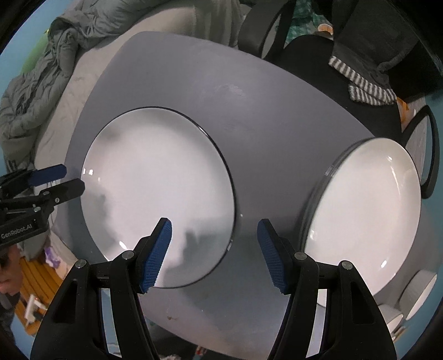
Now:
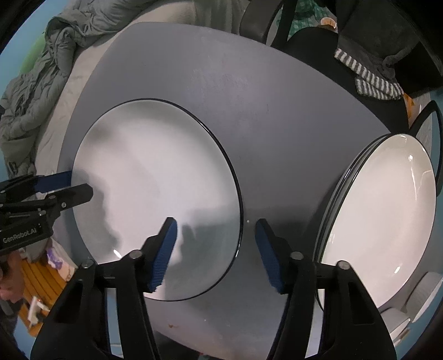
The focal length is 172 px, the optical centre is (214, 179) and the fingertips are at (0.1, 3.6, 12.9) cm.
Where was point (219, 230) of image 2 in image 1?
[213, 229]
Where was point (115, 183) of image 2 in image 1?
[118, 183]
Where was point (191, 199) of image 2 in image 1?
[189, 200]
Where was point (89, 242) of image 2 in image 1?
[95, 236]
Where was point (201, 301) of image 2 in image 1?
[198, 292]
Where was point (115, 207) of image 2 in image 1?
[119, 205]
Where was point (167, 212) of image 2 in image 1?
[166, 212]
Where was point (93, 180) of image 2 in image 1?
[100, 181]
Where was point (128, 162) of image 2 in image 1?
[134, 164]
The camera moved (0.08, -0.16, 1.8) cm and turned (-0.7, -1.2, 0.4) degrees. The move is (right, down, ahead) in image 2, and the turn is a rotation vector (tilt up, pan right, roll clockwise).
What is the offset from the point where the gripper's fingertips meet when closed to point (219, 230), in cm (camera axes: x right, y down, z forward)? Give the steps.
Same point in image 1: (213, 229)
Lens distortion: small
Without the rotation = (213, 229) rotated by (0.7, 1.2, -0.4) degrees = (217, 227)
Shift in y = 227 - 230 = -3 px, too small to triangulate
Estimated depth ≈ 11.6 cm
Right of the camera = (x - centre x) * depth / focal length = (219 - 214) * 11.6 / 172 = 0.3 cm
Down from the camera = (y - centre y) * depth / focal length = (230 - 179) * 11.6 / 172 = 3.4 cm
Offset = (right, down, depth) - fingertips = (0.3, 3.4, 11.6) - (0.1, 3.6, 12.9) = (0.2, -0.2, -1.3) cm
If I closed now, would that point be between the fingertips? yes
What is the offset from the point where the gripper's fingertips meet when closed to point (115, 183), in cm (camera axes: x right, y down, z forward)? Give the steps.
Same point in image 1: (118, 183)
Lens distortion: too large to triangulate
Estimated depth ≈ 13.5 cm
Right of the camera ≈ -8.9 cm
Down from the camera ≈ 0.4 cm
Offset = (right, down, depth) - fingertips = (-8.9, 0.4, 13.5) - (0.1, 3.6, 12.9) = (-9.0, -3.2, 0.6) cm
If I closed now, would that point be between the fingertips? no
